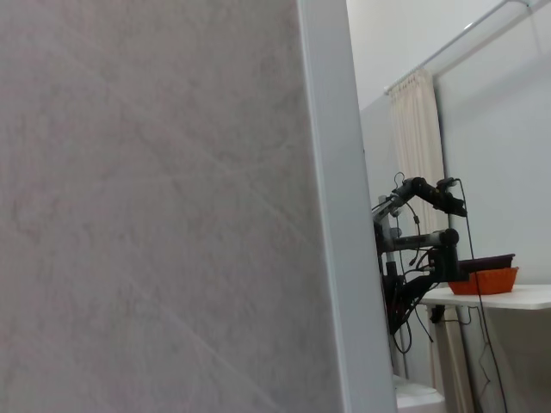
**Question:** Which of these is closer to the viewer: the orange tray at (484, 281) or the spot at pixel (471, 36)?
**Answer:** orange tray at (484, 281)

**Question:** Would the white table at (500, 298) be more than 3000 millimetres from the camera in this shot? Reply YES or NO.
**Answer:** NO

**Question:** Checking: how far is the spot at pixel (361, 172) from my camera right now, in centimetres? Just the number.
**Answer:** 58.9

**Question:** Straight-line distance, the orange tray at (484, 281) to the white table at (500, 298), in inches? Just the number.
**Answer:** 5.2

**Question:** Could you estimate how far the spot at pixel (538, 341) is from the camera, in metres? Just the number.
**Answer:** 2.445

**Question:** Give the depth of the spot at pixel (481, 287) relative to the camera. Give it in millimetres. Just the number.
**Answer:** 2183

